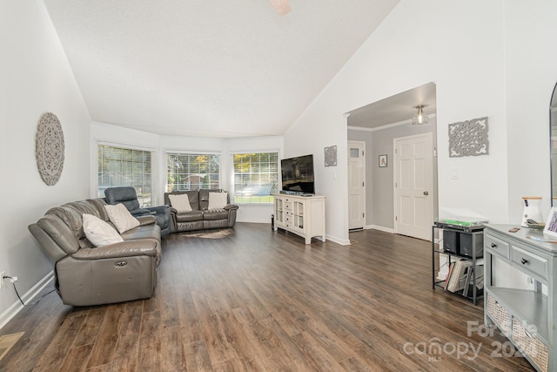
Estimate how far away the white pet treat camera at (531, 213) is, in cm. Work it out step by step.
Endpoints: (527, 196), (527, 226)
True span ≈ 22.5 cm
Span in pixels = 226 - 196 = 30 px
Focal length ≈ 250 px
Distance = focal length · true span / span in pixels = 250 · 22.5 / 30 = 187.5 cm
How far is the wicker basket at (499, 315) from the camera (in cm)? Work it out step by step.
Endpoints: (488, 293), (508, 336)
True span ≈ 33.6 cm
Span in pixels = √((508 - 488)² + (336 - 293)²) = 47 px
Distance = focal length · true span / span in pixels = 250 · 33.6 / 47 = 178.7 cm
